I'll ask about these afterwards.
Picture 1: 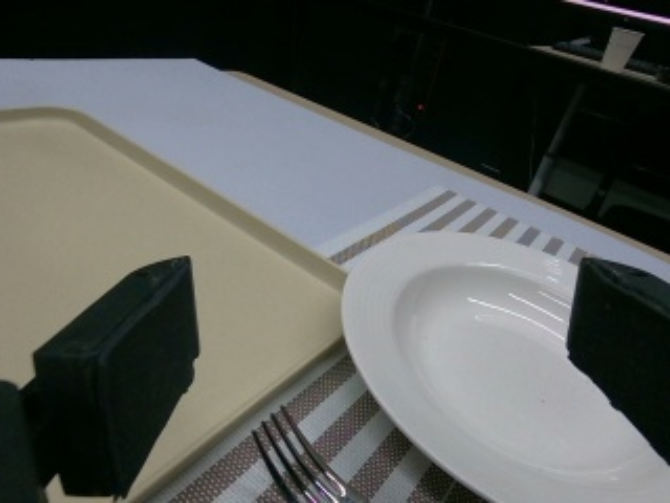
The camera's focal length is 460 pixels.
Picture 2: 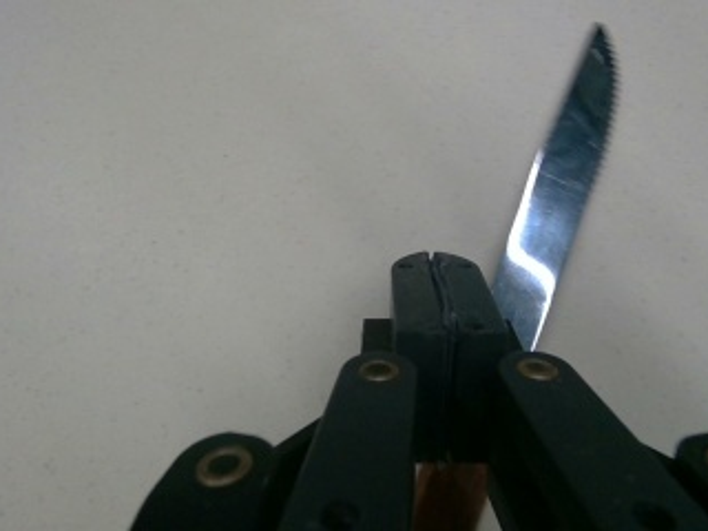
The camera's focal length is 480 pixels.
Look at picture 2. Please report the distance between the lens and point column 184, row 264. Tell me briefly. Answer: It's roughly 125 mm from the lens.
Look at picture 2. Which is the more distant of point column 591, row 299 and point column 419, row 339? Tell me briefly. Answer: Point column 591, row 299 is more distant.
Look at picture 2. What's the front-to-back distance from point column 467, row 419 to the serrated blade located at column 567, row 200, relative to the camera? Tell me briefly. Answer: Roughly 47 mm.
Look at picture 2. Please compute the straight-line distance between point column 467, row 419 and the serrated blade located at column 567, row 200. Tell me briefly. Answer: Close to 72 mm.
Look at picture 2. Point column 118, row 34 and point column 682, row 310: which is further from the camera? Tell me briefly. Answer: I'd go with point column 118, row 34.
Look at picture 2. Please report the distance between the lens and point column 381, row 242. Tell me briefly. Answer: About 120 mm from the camera.
